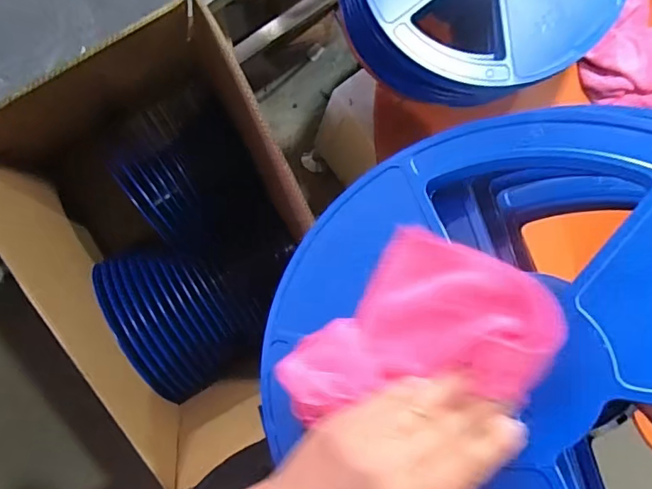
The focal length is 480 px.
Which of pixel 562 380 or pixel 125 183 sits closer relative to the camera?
pixel 562 380

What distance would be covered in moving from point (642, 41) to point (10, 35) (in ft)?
2.983

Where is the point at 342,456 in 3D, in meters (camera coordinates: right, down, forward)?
(0.008, 0.113, 0.248)

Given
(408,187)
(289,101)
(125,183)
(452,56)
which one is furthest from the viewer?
(289,101)

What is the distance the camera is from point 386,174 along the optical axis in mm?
358

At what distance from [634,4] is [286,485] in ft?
2.759

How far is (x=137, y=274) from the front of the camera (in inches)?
32.65

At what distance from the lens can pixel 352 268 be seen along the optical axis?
1.149ft

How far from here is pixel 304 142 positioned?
4.211 feet

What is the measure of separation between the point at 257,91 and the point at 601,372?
104.9cm

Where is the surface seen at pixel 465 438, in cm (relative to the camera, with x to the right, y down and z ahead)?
(7.4, 10.7, 26.5)

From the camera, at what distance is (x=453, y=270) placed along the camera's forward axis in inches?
12.46

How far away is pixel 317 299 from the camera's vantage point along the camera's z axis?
13.97 inches

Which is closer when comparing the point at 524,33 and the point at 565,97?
the point at 524,33

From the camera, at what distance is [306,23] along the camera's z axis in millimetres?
1216

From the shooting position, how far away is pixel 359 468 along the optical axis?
0.240 metres

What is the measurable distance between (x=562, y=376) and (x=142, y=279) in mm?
708

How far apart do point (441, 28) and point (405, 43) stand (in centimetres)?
14.7

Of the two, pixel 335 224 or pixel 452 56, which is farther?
pixel 452 56

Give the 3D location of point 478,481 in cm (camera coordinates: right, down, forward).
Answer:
(7.8, 12.5, 25.4)

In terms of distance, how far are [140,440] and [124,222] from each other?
0.517 metres

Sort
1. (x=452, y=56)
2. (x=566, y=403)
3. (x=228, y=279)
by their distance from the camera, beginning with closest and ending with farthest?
1. (x=566, y=403)
2. (x=452, y=56)
3. (x=228, y=279)

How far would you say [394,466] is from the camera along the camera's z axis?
243 millimetres
